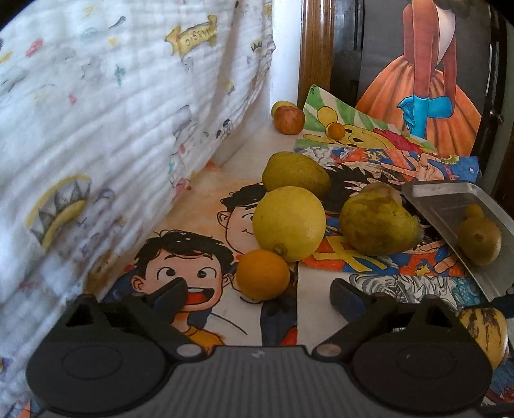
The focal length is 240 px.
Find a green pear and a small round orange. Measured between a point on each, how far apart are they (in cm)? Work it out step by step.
Green pear: pixel (377, 226), depth ≈ 16.6 cm
Small round orange: pixel (262, 274), depth ≈ 14.6 cm
Offset in the image plane ≈ 9.3 cm
Depth offset = 16.6 - 14.6 = 2.0 cm
Distance = √(offset in the image plane² + depth offset²) = √(9.3² + 2.0²) = 9.5 cm
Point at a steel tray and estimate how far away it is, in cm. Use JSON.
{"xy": [450, 199], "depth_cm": 27.8}
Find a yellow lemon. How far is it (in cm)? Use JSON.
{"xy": [288, 223], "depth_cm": 16.2}
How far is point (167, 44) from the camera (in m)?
0.104
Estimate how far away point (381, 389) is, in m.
0.040
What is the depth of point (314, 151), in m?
0.374
